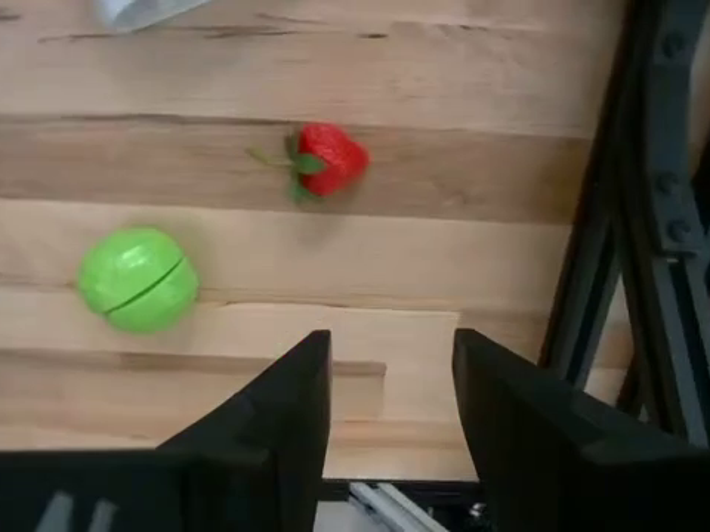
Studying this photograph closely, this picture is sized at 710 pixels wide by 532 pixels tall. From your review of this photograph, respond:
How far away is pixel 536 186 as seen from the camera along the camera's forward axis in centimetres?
23.9

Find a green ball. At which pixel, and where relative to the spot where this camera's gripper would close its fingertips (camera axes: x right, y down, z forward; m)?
(138, 278), offset (-0.106, -0.013, 0.103)

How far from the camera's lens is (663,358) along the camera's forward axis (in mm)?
171

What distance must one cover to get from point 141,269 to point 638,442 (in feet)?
0.664

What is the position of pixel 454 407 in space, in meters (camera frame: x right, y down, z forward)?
(0.062, 0.087, 0.296)

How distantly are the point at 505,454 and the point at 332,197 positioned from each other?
176 millimetres

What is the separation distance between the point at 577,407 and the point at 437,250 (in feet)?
0.619

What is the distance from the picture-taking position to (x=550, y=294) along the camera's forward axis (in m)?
0.268

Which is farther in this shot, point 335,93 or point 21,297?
point 21,297

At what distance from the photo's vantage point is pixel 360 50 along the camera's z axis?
0.213 metres

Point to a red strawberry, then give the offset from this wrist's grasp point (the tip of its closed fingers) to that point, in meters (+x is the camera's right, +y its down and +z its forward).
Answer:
(324, 157), offset (-0.023, -0.064, 0.090)

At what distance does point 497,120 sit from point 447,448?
0.672ft

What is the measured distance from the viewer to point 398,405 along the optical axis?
294mm

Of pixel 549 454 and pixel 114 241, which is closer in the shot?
pixel 549 454

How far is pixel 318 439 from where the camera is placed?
85mm

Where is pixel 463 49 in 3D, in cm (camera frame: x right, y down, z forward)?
(4.9, -9.7, 21.5)

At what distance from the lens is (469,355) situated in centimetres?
9.3

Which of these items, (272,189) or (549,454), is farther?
(272,189)

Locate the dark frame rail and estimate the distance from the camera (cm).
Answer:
[641,222], 18.9 cm

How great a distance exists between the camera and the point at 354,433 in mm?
302
